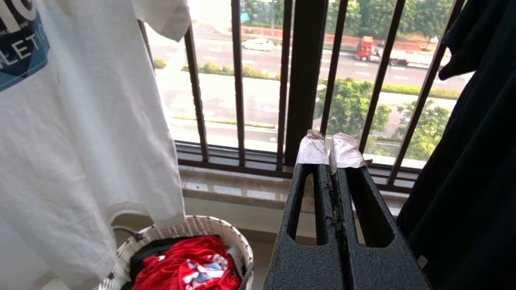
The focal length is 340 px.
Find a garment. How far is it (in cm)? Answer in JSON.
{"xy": [186, 282], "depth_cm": 78.4}
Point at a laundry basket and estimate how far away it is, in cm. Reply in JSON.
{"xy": [200, 225], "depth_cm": 95.5}
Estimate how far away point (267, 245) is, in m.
1.36
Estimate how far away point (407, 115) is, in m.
0.96
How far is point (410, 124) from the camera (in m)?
0.96
